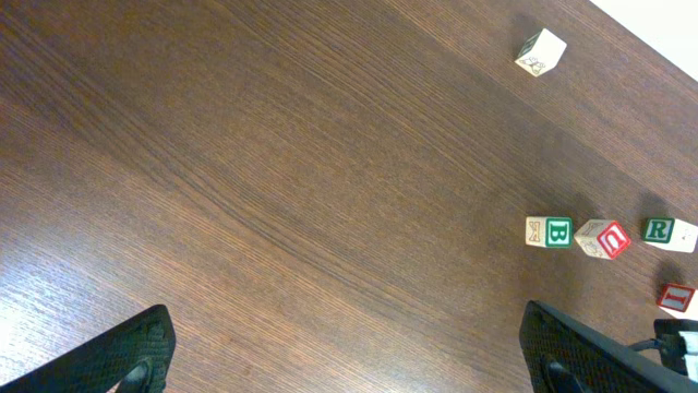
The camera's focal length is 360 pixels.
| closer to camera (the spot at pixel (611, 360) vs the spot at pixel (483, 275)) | the spot at pixel (611, 360) |
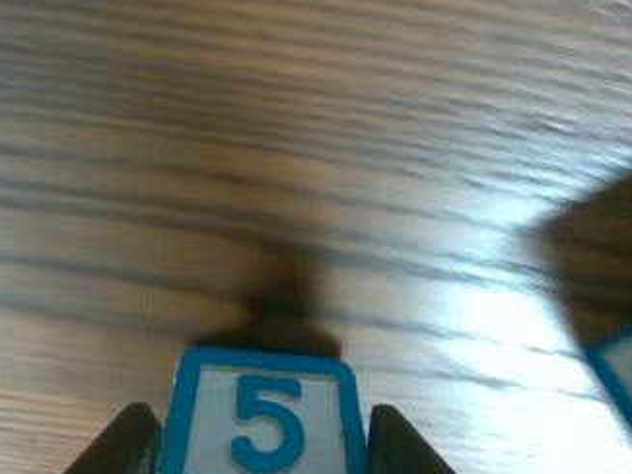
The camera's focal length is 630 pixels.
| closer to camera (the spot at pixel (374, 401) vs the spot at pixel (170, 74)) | the spot at pixel (170, 74) |
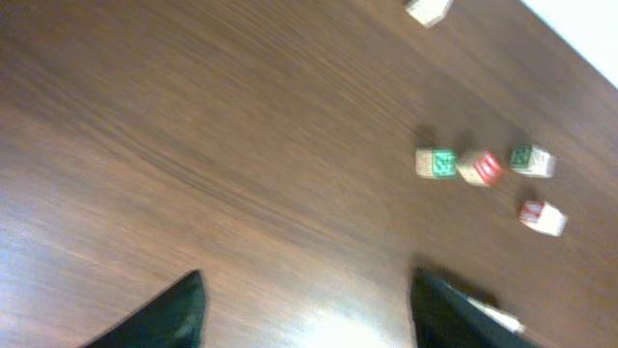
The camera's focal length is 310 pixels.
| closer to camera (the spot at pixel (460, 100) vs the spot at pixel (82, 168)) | the spot at pixel (82, 168) |
